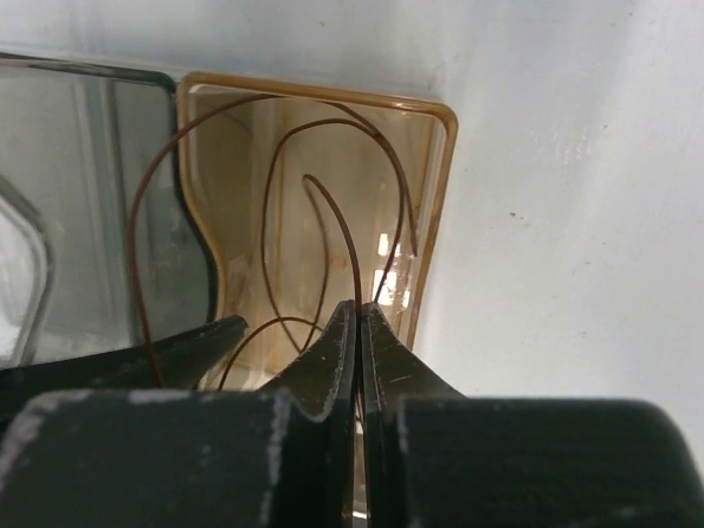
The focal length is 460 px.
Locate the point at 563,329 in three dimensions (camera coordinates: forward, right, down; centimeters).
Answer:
(21.0, 9.8, 3.0)

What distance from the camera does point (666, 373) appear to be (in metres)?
0.21

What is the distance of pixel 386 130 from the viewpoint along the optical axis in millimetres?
190

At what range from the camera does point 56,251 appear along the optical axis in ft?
0.82

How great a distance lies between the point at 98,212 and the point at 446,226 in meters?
0.17

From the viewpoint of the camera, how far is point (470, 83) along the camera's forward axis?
178mm

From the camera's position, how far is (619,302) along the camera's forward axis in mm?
199

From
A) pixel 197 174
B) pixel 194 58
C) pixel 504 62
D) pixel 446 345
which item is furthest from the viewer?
pixel 446 345

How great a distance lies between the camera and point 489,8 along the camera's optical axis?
0.17 meters

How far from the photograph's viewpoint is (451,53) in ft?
0.57

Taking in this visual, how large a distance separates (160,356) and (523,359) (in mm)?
161

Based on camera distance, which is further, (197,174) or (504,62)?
(504,62)

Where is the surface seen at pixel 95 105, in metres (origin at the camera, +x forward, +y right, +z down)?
(0.213, -0.118, -0.073)

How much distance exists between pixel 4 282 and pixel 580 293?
1.014ft

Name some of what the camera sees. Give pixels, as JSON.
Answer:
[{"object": "smoky clear tray", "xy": [98, 127]}, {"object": "clear orange tray", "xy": [436, 198]}]

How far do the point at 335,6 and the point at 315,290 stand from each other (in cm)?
12.3

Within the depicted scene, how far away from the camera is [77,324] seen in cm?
26.8

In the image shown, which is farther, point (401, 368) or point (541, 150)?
point (541, 150)
